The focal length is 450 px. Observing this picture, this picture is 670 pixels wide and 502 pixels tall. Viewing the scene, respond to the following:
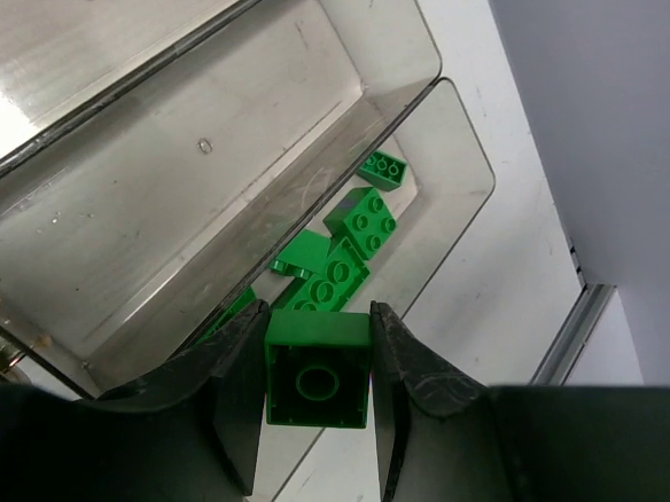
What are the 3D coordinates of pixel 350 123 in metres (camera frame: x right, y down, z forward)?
(0.009, -0.073, 0.258)

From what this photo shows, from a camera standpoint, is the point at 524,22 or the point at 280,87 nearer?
the point at 280,87

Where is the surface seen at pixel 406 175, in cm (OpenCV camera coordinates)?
(5.0, -5.2, 31.5)

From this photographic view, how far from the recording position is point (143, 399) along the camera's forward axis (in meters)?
0.07

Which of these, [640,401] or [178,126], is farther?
[178,126]

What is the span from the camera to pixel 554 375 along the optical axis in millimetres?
466

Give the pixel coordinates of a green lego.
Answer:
[317, 381]

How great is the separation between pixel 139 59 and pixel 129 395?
0.18 metres

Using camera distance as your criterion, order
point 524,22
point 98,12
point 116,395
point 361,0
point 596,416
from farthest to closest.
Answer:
point 524,22, point 361,0, point 98,12, point 116,395, point 596,416

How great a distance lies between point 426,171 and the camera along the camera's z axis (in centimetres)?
30.7

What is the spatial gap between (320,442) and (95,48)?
0.797 feet

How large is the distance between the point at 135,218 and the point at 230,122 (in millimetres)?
68

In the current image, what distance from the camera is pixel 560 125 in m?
0.45

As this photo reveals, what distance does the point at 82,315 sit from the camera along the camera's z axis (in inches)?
7.57

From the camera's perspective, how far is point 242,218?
0.23m

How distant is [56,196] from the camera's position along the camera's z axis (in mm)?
185

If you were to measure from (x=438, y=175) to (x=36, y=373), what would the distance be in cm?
24.5

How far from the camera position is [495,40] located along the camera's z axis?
0.37 metres
